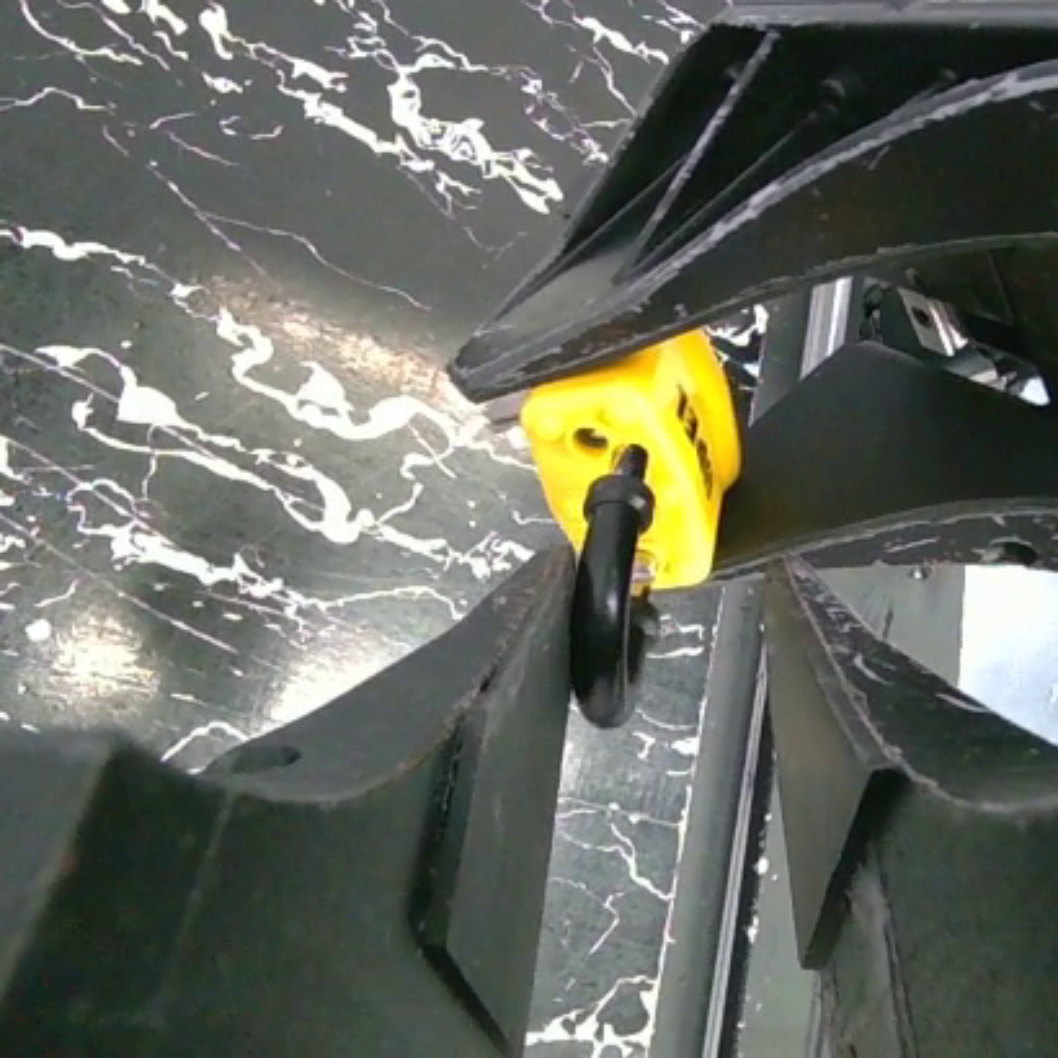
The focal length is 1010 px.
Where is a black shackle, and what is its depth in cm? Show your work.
Position in the image: (607, 594)
Opposite edges: (612, 473), (612, 726)
Apparent size = 726 − 473 = 253 px
Actual size ≈ 4.0 cm
Distance = focal length × actual size ÷ apparent size = 1010 × 4.0 ÷ 253 = 16.0 cm
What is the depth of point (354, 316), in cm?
39.8
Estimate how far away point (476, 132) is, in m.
0.452
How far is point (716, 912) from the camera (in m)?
0.434
